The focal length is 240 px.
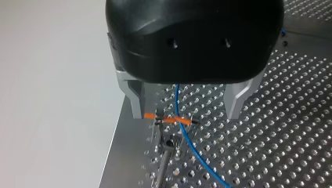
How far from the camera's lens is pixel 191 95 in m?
0.39

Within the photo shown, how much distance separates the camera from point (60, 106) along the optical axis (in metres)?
0.35

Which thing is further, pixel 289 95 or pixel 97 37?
pixel 97 37

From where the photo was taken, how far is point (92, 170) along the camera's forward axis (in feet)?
1.00

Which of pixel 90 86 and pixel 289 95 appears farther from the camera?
pixel 289 95

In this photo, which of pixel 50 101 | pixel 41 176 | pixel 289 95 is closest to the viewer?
pixel 41 176

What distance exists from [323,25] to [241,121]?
35.7 cm

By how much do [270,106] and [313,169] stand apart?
110 mm

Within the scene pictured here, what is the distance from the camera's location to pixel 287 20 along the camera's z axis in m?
0.54

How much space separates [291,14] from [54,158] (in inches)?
22.30

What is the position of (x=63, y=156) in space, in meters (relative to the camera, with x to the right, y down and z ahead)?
(-0.137, 0.072, 0.312)

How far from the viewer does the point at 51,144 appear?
320mm

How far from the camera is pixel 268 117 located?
1.245 feet

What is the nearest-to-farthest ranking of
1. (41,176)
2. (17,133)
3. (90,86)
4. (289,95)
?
1. (41,176)
2. (17,133)
3. (90,86)
4. (289,95)

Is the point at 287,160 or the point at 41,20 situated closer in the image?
the point at 287,160

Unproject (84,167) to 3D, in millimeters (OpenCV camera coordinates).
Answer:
(-107, 84, 306)

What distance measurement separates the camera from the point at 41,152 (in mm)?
312

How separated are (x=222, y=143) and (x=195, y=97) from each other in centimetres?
8.7

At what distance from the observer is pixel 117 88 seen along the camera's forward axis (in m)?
0.39

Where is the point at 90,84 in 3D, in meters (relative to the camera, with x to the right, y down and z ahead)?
(-0.126, -0.028, 0.383)

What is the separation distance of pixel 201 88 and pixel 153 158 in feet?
0.48

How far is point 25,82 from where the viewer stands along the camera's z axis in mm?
373

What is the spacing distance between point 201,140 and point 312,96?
223 mm
